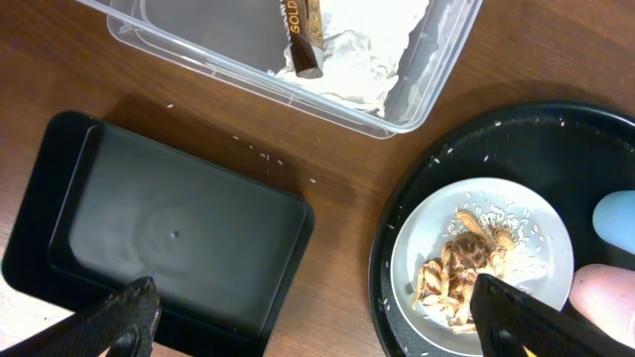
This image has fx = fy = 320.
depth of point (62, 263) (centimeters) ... 35
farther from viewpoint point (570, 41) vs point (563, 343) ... point (570, 41)
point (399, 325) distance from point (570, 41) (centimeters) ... 36
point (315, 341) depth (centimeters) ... 36
